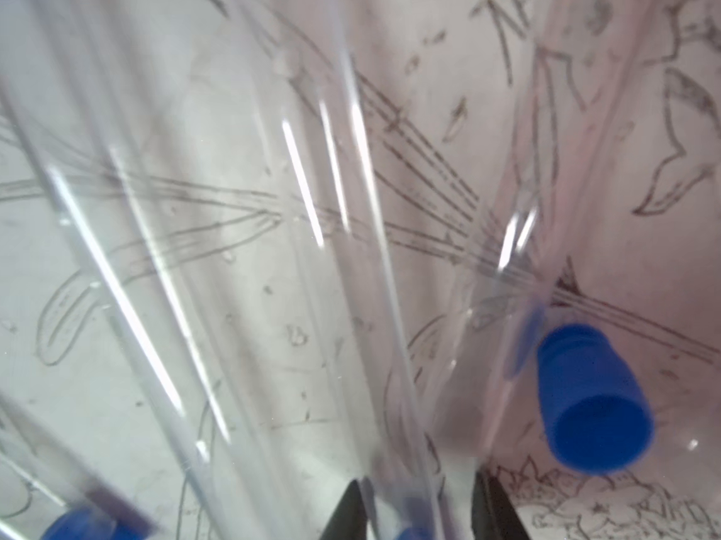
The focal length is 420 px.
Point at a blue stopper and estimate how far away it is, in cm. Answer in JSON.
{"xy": [598, 418], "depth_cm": 6.3}
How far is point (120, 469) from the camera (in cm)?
10.4
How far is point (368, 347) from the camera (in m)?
0.083
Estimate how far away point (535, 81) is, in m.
0.062
